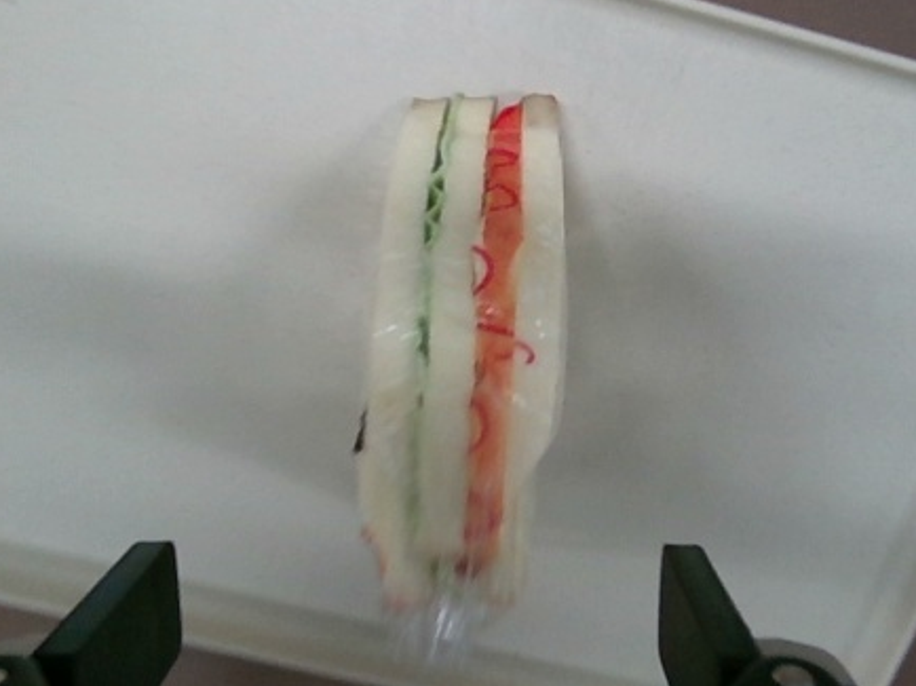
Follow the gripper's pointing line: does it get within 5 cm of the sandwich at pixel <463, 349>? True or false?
True

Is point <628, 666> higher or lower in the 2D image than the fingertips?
Lower

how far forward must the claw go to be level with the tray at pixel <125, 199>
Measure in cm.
11.4

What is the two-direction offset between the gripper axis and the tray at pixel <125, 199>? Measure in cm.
left 10.5 and up 6.5

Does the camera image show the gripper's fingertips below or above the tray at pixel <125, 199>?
Below

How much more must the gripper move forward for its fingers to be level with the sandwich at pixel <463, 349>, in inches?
1.8

